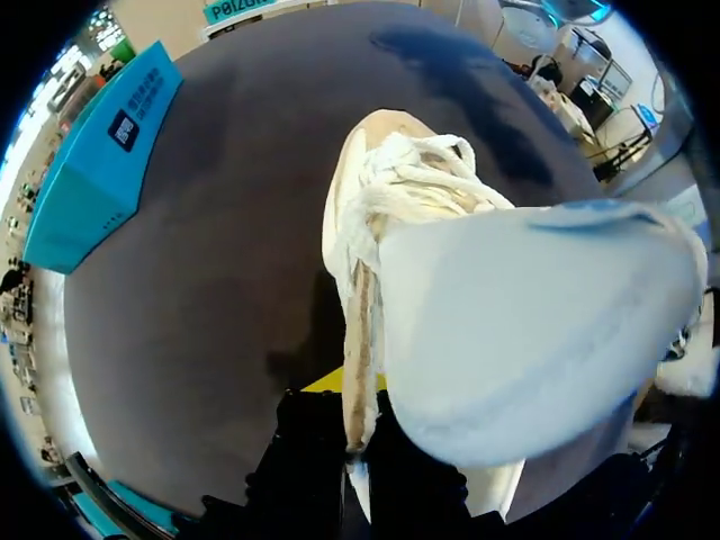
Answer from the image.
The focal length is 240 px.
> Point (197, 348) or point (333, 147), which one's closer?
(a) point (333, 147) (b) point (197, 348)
b
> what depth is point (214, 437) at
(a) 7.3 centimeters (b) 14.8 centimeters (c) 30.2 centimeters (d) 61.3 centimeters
b
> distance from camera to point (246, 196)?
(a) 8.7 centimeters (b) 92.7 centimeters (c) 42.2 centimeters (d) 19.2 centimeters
d
